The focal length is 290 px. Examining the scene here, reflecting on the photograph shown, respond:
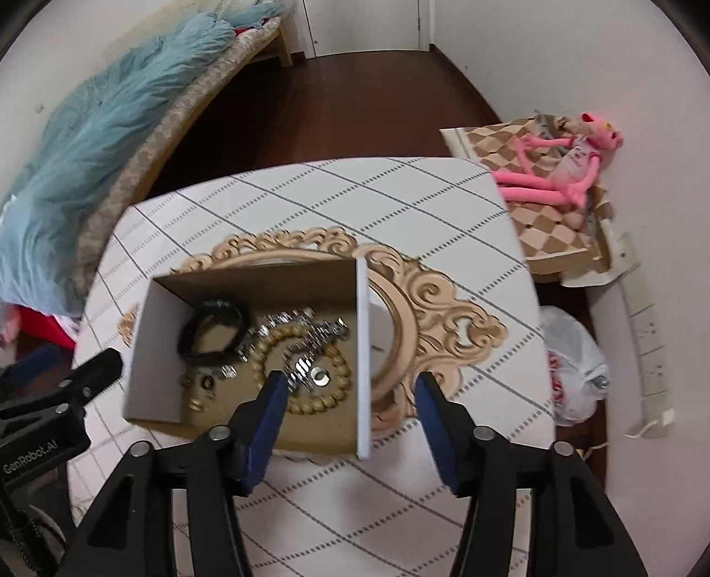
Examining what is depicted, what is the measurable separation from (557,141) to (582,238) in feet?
0.82

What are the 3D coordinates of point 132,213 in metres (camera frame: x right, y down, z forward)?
(-0.362, -0.129, 0.351)

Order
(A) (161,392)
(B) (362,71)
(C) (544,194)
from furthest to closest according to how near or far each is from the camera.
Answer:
(B) (362,71), (C) (544,194), (A) (161,392)

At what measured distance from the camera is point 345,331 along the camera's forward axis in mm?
229

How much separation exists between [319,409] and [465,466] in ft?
0.51

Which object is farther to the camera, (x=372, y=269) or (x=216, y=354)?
(x=372, y=269)

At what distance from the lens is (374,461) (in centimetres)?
18.5

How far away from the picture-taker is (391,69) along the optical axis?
55.32 inches

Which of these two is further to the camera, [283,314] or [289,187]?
[289,187]

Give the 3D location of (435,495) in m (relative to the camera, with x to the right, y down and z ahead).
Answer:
(0.062, 0.155, 0.167)

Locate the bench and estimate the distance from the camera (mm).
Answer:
[399, 213], 283 mm

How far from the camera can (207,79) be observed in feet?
2.25

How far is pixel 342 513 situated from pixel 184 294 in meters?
0.23

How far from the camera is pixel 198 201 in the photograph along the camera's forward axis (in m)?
0.33

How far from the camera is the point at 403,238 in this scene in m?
0.27

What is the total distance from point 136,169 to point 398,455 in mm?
729

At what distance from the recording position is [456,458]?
6.6 centimetres

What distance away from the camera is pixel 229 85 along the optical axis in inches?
62.66
